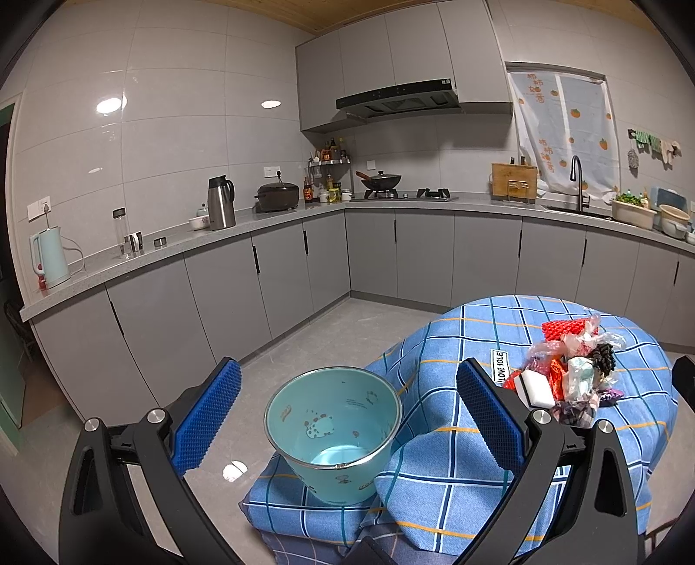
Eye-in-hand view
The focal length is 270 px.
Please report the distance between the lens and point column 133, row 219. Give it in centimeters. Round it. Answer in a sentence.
The distance between the lens and point column 133, row 219 is 117 centimetres.
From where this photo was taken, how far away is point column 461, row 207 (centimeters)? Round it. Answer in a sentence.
Point column 461, row 207 is at a depth of 146 centimetres.
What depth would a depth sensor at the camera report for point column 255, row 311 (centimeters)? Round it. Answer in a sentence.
The camera depth at point column 255, row 311 is 142 centimetres.
